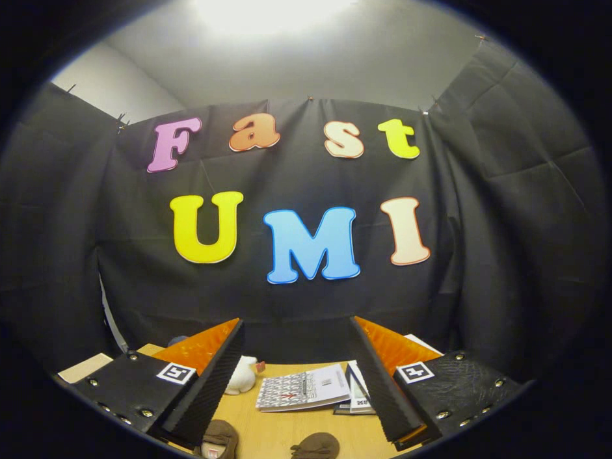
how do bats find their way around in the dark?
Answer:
most of them make high-pitched sounds and listen for the echoes.
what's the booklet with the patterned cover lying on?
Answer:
the table
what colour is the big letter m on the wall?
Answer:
the letter m is blue.
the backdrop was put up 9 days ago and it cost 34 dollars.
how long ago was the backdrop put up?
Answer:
9 days ago
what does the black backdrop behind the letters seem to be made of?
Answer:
some kind of fabric
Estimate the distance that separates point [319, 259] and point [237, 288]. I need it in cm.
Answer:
34.7 cm
